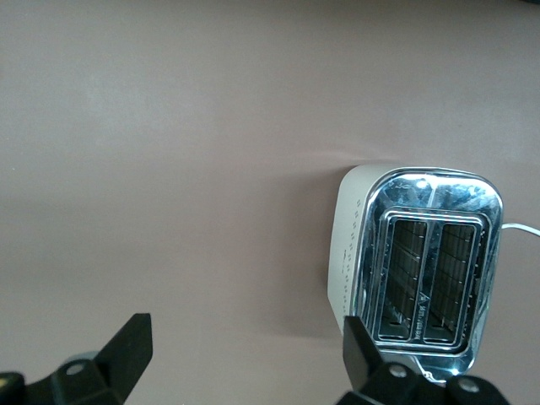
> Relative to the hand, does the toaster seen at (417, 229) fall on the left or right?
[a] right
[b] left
[a]
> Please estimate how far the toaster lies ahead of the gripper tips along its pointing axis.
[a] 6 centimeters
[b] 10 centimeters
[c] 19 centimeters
[c]
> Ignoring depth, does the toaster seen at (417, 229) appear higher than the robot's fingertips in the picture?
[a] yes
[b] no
[a]
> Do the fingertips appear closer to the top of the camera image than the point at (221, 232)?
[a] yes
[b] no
[b]
